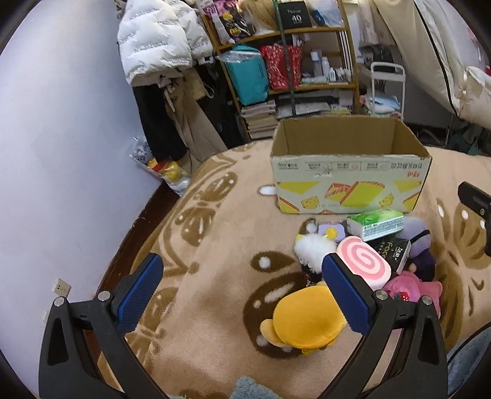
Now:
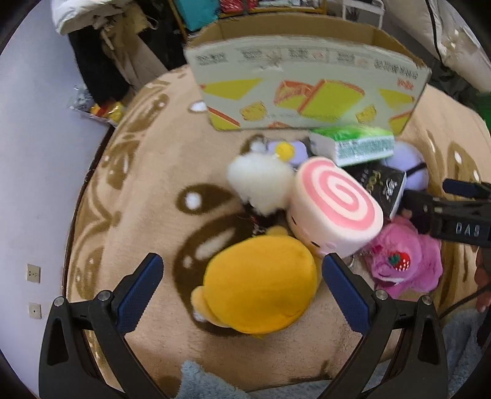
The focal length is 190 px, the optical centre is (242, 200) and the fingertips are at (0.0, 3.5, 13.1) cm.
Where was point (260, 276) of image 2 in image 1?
[311, 308]
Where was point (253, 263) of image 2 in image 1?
[308, 301]
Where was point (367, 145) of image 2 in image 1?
[383, 225]
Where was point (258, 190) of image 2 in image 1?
[313, 257]
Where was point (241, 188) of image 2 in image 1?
[302, 257]
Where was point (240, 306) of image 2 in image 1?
[296, 327]
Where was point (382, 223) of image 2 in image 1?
[390, 275]
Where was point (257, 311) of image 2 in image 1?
[308, 331]
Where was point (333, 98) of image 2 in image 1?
[363, 193]
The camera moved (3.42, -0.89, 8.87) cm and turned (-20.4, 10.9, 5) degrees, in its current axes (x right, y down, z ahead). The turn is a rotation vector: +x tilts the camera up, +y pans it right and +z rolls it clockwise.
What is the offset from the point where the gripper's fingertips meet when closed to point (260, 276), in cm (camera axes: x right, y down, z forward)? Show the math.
Same point in image 1: (311, 308)
Lens distortion: too large to triangulate
Depth by eye ≈ 12.3 cm
Right of the camera ≈ 1.2 cm
Down from the camera ≈ 5.2 cm
Offset = (right, down, depth) - fingertips = (1.2, 5.2, 12.3) - (0.0, 3.5, 13.1) = (1.2, 1.7, -0.8) cm
Is that point where the fingertips would close? maybe
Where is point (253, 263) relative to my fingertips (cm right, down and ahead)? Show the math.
Same point in image 1: (308, 301)
Lens distortion: too large to triangulate
Depth by eye ≈ 12.8 cm
Right of the camera ≈ 0.8 cm
Down from the camera ≈ 4.5 cm
Offset = (right, down, depth) - fingertips = (0.8, 4.5, 12.8) - (0.0, 3.5, 13.1) = (0.8, 1.0, -0.3) cm
Is that point where the fingertips would close? yes
